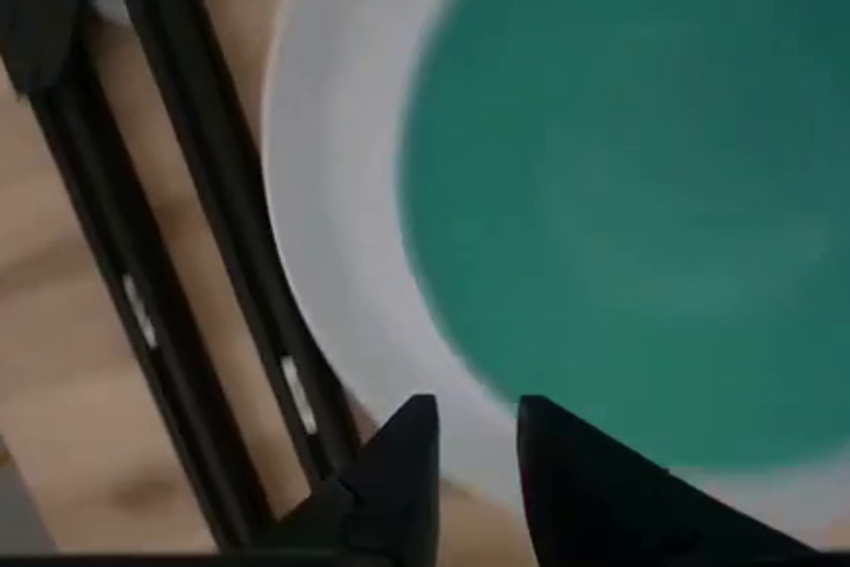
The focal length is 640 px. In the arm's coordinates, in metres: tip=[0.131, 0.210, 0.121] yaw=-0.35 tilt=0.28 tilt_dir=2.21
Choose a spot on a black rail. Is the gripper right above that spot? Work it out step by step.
Black rail: at (248, 257)
Where the gripper would land: (534, 311)
Gap right in the picture ≈ -0.106 m
Gap up in the picture ≈ 0.018 m
Picture right, in the arm's axes = (cos(yaw), sin(yaw)) = (cos(-0.35), sin(-0.35)) = (0.939, -0.343)
Picture up, in the arm's axes = (-sin(yaw), cos(yaw)) = (0.343, 0.939)
Move = gap right × picture right + gap up × picture up = -0.106 × (0.939, -0.343) + 0.018 × (0.343, 0.939) = (-0.093, 0.053) m
Target = tip + move = (0.131, 0.210) + (-0.093, 0.053) = (0.038, 0.263) m
Distance to move = √((-0.093)² + 0.053²) = 0.107 m
Lined up (within 0.02 m)? 0.107 ≥ 0.02, so no
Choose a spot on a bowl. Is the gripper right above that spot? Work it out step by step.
Bowl: at (716, 178)
Where the gripper would land: (534, 311)
Gap right in the picture ≈ 0.056 m
Gap up in the picture ≈ 0.046 m
Picture right, in the arm's axes = (cos(yaw), sin(yaw)) = (cos(-0.35), sin(-0.35)) = (0.939, -0.343)
Picture up, in the arm's axes = (-sin(yaw), cos(yaw)) = (0.343, 0.939)
Move = gap right × picture right + gap up × picture up = 0.056 × (0.939, -0.343) + 0.046 × (0.343, 0.939) = (0.068, 0.024) m
Target = tip + move = (0.131, 0.210) + (0.068, 0.024) = (0.199, 0.234) m
Distance to move = √(0.068² + 0.024²) = 0.072 m
Lined up (within 0.02 m)? 0.072 ≥ 0.02, so no
